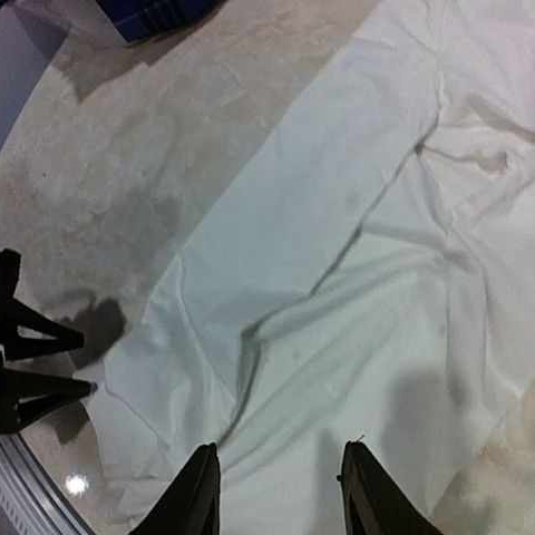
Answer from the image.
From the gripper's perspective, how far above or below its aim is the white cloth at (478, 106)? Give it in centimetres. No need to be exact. Up: 9 centimeters.
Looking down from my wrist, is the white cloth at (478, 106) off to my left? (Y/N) N.
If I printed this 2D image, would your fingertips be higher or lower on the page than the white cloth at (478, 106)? Lower.
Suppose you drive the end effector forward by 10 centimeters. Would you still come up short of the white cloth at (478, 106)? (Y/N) Y.
